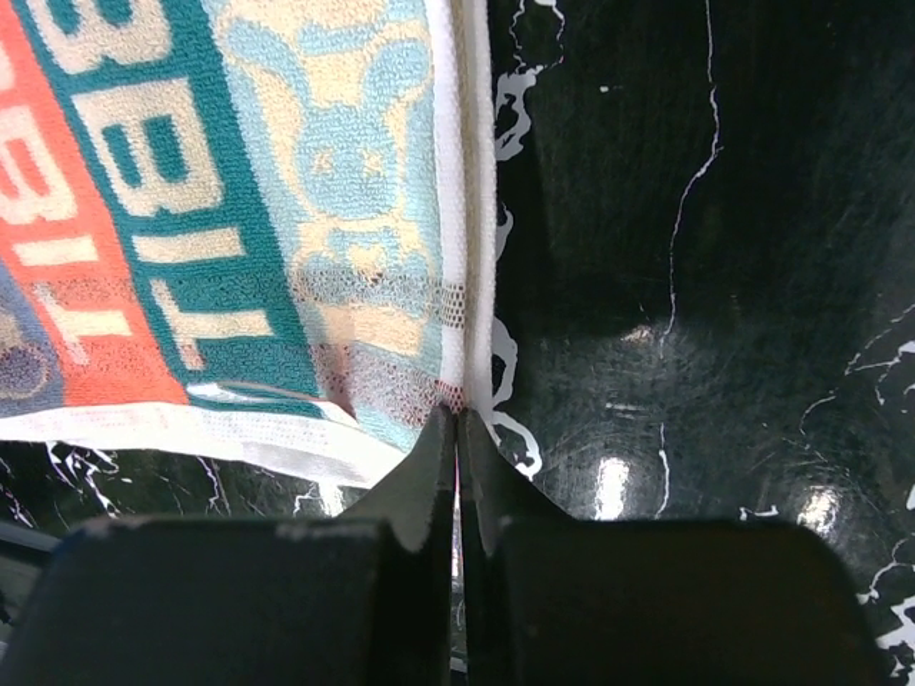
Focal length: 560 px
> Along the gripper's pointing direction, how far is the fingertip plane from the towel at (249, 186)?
6 centimeters
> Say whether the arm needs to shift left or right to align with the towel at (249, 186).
Left
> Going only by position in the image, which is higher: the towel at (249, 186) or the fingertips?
The towel at (249, 186)
